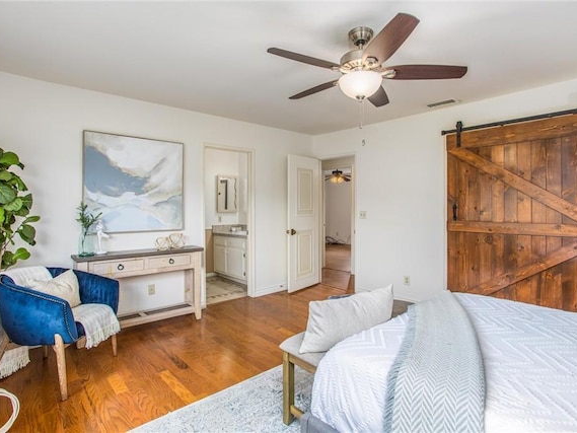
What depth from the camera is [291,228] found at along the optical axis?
4688mm

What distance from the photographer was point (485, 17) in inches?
74.4

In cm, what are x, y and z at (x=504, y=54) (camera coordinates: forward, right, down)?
(235, 162, -122)

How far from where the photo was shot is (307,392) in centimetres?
210

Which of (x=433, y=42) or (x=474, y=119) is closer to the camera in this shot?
(x=433, y=42)

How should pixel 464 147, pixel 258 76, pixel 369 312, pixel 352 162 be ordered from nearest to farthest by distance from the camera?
1. pixel 369 312
2. pixel 258 76
3. pixel 464 147
4. pixel 352 162

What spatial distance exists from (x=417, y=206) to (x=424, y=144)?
0.76 metres

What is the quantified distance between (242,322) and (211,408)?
1.48 metres

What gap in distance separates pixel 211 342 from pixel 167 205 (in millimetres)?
1616

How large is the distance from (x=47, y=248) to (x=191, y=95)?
197 centimetres

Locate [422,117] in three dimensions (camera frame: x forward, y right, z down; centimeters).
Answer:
(387, 164, -122)

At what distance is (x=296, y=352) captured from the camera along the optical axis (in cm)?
170

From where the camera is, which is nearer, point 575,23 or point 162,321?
point 575,23

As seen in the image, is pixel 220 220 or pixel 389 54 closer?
pixel 389 54

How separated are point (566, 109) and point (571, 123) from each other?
0.66 ft

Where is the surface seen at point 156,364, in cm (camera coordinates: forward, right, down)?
(257, -104, 118)

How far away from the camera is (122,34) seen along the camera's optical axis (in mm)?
2135

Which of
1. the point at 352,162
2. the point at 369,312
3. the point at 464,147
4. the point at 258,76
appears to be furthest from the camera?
the point at 352,162

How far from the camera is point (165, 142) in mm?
3669

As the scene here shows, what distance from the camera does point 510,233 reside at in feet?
10.3

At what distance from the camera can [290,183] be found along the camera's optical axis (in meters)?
4.66

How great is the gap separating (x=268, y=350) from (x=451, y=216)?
2453 millimetres

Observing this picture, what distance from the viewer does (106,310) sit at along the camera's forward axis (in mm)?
2536
